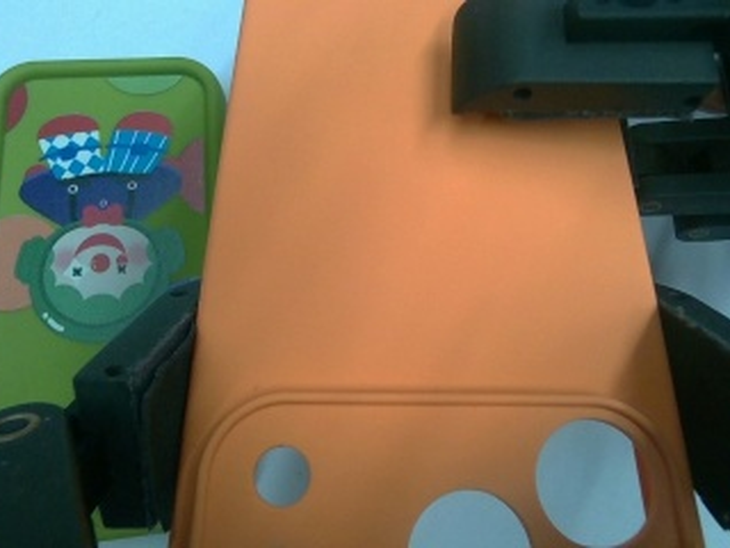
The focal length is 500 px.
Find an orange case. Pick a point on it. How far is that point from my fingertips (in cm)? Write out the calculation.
Where the fingertips would meet: at (418, 307), depth ≈ 11.4 cm
Orange case: at (427, 313), depth ≈ 7.2 cm
Forward = object depth - fingertip depth = 7.2 - 11.4 = -4.2 cm
Right of the fingertips ≈ -0.2 cm
Down from the fingertips ≈ -0.2 cm
Distance = sqrt(forward^2 + right^2 + down^2) = sqrt((-4.2)^2 + (-0.2)^2 + (-0.2)^2) = 4.2 cm
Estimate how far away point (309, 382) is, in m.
0.069
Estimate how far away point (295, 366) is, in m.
0.070
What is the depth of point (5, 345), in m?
0.144
